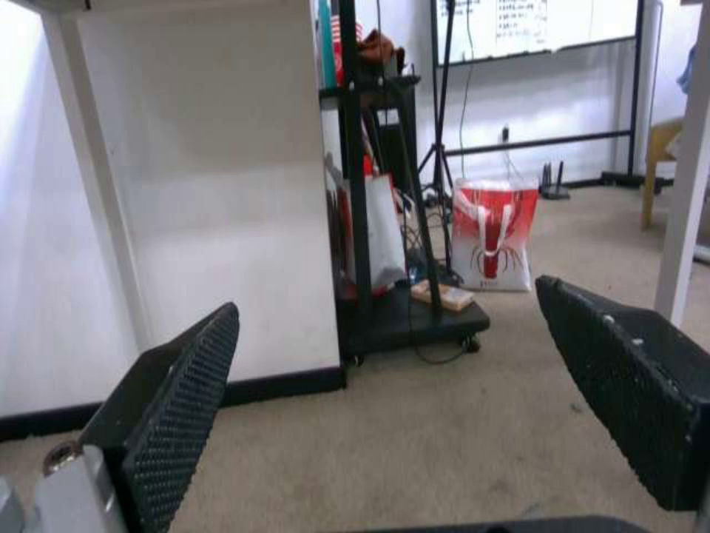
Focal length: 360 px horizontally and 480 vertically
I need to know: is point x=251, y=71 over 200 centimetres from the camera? no
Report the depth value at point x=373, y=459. 71.4 centimetres, roughly.
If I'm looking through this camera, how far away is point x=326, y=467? Around 70.8 centimetres.
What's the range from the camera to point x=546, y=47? About 248.0 centimetres.
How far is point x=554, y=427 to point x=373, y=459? Looks like 37.3 centimetres.
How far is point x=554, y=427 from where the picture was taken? Approximately 73.3 centimetres.
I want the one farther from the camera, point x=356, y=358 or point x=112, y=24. Point x=356, y=358, I'd say.
